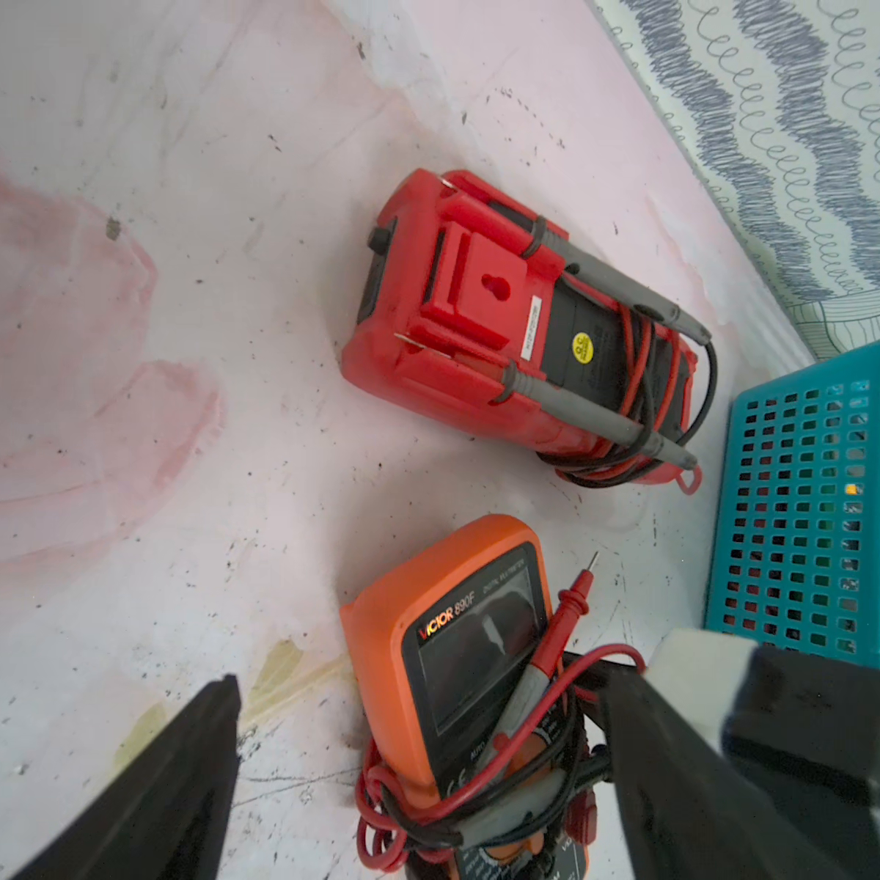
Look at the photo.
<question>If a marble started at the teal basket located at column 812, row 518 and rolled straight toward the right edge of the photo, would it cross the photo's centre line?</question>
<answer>no</answer>
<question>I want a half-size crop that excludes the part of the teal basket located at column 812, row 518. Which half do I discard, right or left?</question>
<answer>right</answer>
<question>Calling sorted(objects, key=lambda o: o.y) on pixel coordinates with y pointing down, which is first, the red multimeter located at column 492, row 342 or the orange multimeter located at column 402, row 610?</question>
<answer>the red multimeter</answer>
